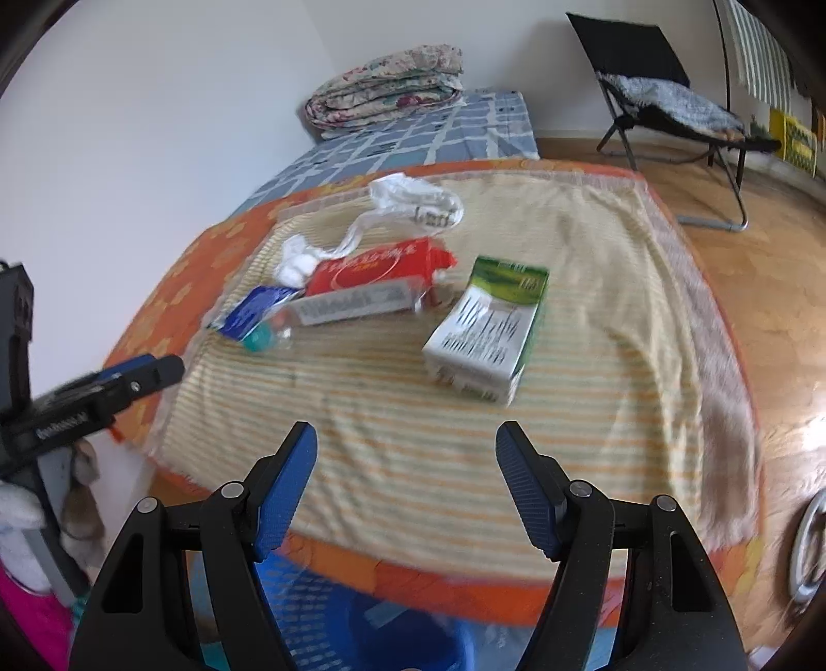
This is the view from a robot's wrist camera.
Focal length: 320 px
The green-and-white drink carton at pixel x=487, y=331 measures 6.0 centimetres across.
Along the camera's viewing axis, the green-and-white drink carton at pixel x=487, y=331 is 21.2 centimetres out.
